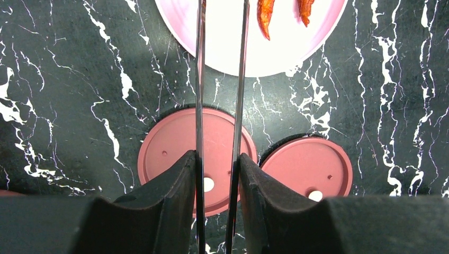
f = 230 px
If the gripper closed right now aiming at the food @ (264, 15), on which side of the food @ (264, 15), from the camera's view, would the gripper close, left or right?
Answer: Left.
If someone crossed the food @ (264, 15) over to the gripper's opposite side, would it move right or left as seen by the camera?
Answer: Left.
